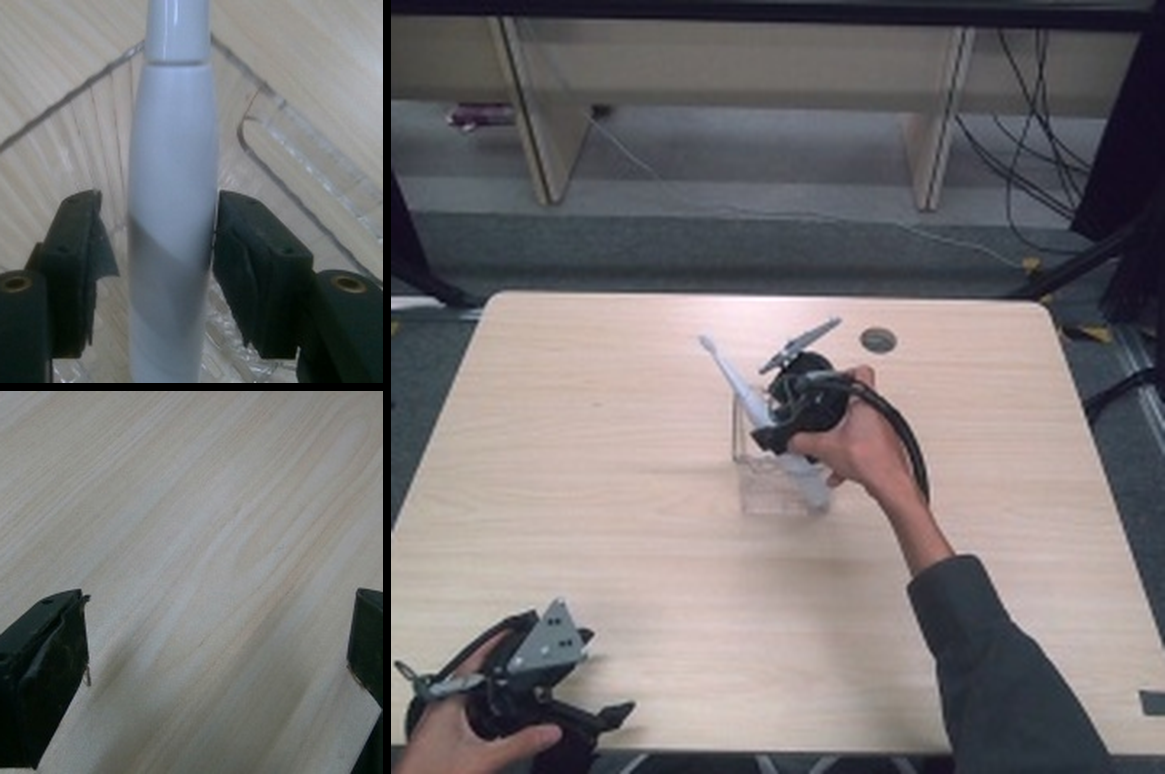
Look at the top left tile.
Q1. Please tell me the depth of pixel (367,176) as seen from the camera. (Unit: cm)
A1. Approx. 22.7cm

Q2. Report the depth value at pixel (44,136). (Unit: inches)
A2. Approx. 8.0in

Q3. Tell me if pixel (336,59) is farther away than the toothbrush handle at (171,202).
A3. Yes

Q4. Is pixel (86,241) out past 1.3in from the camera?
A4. Yes

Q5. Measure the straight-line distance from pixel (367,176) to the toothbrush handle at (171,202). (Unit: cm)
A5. Approx. 17.6cm

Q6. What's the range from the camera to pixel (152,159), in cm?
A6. Approx. 7.9cm

